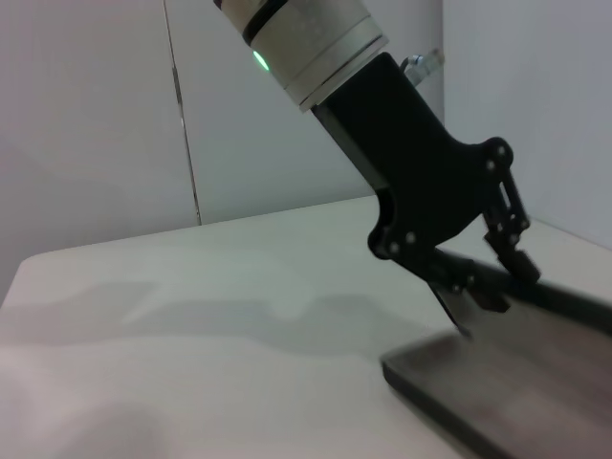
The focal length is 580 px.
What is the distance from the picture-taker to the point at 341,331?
50.0 cm

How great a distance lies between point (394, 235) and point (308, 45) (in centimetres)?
10.9

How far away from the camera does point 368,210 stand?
83.2 cm

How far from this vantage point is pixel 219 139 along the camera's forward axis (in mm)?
782

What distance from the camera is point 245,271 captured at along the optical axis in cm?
64.3

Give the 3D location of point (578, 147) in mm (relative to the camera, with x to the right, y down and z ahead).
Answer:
(289, -91, 636)

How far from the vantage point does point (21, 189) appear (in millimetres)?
706

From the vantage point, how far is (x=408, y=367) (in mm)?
421

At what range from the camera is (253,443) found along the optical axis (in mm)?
371

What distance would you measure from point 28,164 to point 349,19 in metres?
0.548

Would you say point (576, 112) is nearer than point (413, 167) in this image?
No

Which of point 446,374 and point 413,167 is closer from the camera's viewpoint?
point 413,167

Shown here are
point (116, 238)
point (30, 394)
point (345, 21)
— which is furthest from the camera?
point (116, 238)

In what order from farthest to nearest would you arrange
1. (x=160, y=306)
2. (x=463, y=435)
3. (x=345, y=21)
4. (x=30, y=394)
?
1. (x=160, y=306)
2. (x=30, y=394)
3. (x=463, y=435)
4. (x=345, y=21)

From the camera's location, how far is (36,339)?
20.38 inches

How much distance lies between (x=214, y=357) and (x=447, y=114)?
56.5cm

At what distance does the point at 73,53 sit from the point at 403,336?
49.6 cm

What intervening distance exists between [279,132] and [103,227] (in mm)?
268

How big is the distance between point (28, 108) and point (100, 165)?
4.08 inches

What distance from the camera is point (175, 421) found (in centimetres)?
39.7

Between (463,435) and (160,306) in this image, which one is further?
(160,306)

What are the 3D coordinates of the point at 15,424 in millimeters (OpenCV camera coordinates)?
(-205, 133, 403)

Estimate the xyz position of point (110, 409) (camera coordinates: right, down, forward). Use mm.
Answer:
(-143, 127, 414)
